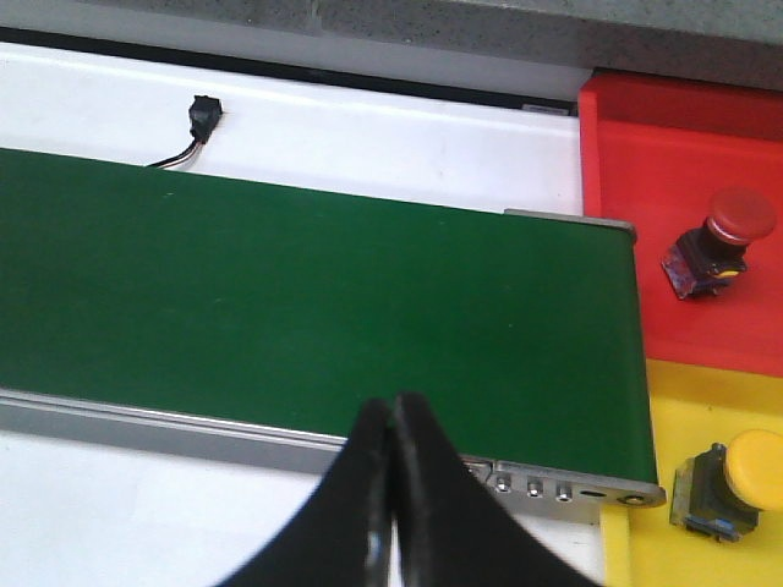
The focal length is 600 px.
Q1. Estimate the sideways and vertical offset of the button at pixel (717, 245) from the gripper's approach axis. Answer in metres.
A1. 0.195 m to the right; 0.036 m down.

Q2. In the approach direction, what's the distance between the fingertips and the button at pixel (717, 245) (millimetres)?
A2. 244 mm.

